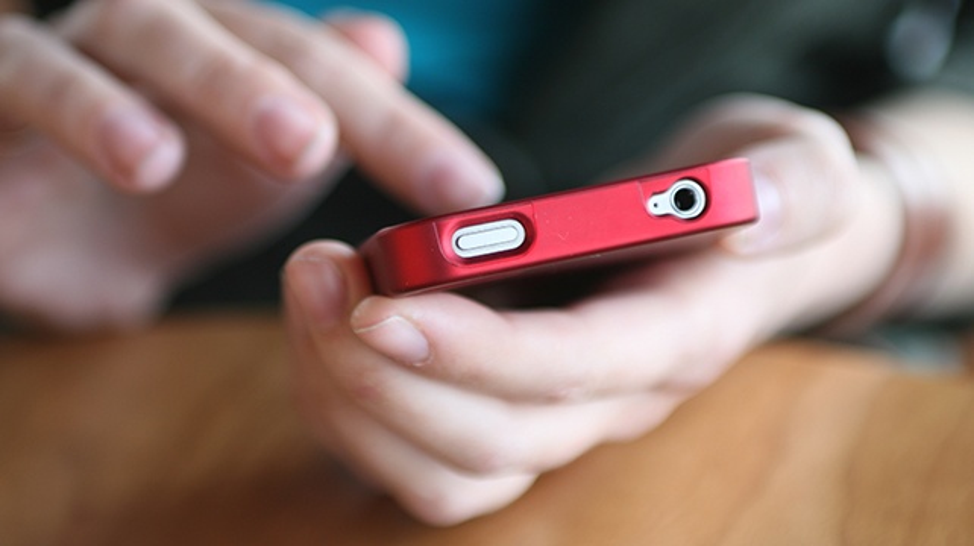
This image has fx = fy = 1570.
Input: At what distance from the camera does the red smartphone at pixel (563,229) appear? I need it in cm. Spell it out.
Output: twenty-four centimetres
